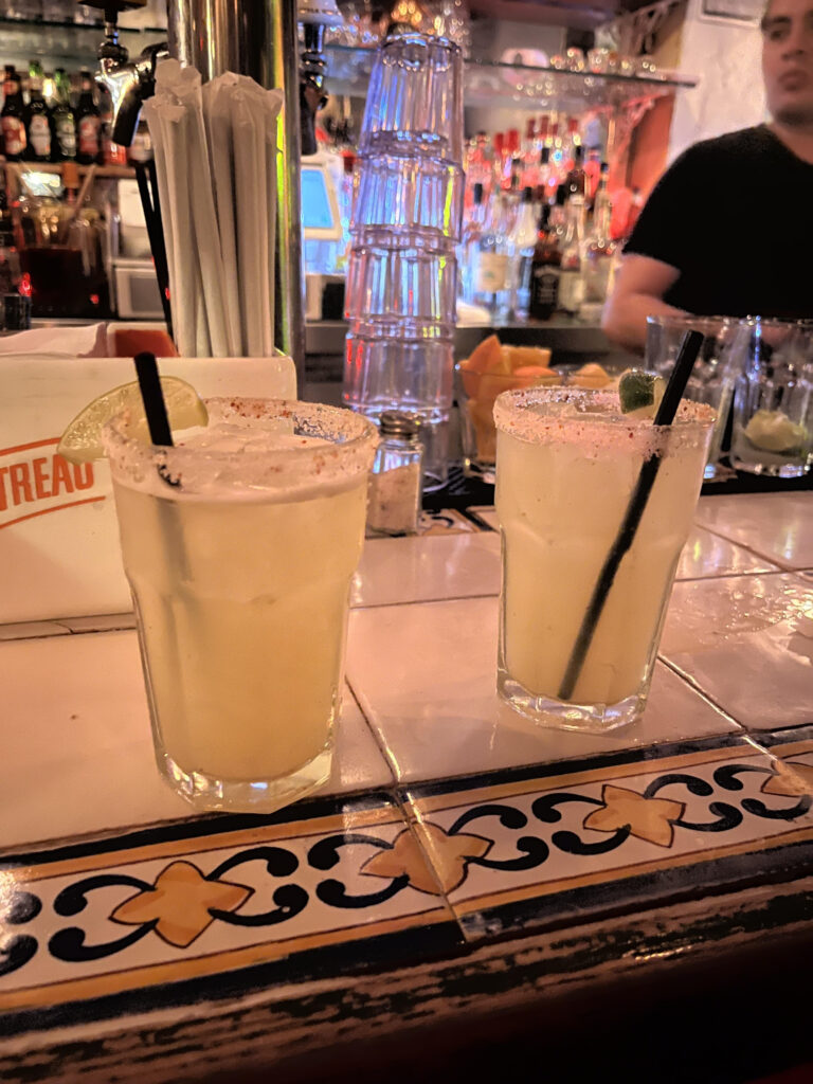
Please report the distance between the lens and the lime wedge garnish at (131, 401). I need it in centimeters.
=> approximately 38.4 centimeters
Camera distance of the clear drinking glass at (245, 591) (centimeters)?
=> approximately 36.6 centimeters
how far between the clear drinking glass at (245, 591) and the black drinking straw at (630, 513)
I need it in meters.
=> approximately 0.143 meters
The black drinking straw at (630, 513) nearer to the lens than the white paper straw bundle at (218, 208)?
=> yes
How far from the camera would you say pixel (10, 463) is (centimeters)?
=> approximately 47.7 centimeters
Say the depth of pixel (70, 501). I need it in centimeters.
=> approximately 48.7 centimeters
